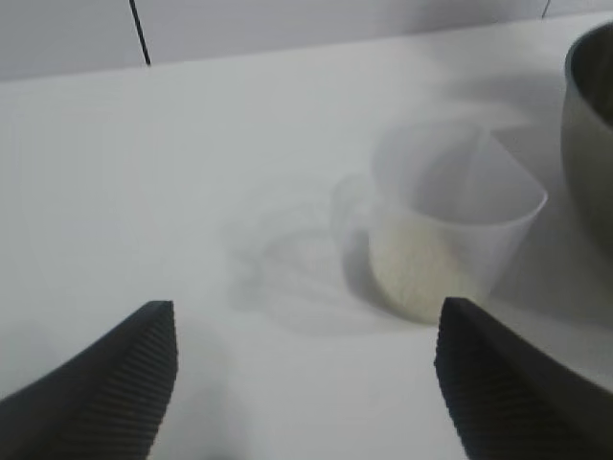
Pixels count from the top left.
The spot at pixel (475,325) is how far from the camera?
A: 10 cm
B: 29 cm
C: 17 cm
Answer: A
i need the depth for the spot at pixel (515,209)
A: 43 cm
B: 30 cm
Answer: B
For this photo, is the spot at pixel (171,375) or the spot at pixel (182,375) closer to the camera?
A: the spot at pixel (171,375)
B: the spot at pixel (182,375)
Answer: A
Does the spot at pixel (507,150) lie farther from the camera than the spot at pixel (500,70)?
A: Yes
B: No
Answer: B
